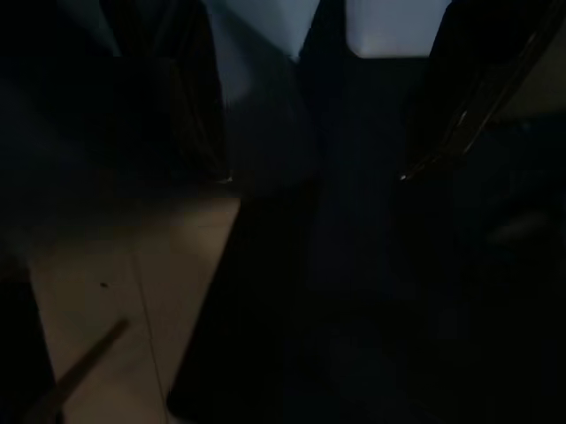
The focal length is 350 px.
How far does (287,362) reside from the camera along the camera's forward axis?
840mm

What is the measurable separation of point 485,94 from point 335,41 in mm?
648

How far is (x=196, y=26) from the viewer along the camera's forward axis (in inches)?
2.92

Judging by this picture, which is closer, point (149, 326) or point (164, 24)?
point (164, 24)

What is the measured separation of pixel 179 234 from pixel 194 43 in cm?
78.3

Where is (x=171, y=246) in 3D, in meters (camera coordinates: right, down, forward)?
(-0.265, 0.066, 0.833)

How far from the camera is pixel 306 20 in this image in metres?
0.643

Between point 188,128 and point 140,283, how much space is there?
0.876 m

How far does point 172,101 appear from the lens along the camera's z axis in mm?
74

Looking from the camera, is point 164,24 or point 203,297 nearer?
point 164,24

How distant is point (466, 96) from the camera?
2.80 inches

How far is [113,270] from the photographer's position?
866mm

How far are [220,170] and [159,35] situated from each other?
0.041 meters

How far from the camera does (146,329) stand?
0.902m

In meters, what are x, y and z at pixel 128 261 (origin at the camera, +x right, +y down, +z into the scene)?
(-0.377, 0.105, 0.856)

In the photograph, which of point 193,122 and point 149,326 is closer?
point 193,122

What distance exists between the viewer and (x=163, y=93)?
7.2 cm

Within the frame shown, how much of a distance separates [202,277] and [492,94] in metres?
0.819

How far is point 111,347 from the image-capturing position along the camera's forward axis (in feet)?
3.003

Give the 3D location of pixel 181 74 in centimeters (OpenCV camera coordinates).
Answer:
(-2.1, -3.0, 7.2)
